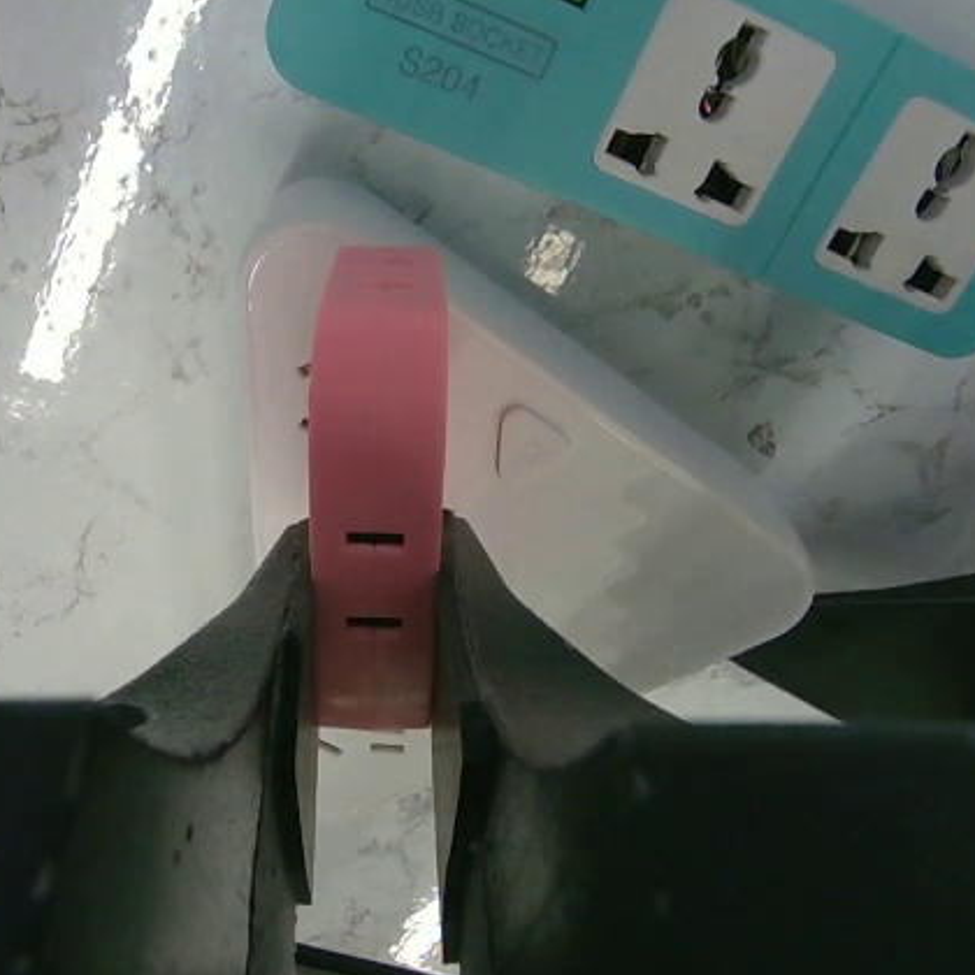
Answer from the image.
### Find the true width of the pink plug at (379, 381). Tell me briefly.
I'd say 16 millimetres.

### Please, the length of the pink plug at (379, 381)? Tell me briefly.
My estimate is 69 millimetres.

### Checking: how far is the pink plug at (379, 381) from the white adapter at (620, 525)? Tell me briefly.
Straight line: 88 millimetres.

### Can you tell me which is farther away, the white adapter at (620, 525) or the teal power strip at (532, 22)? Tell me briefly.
That's the white adapter.

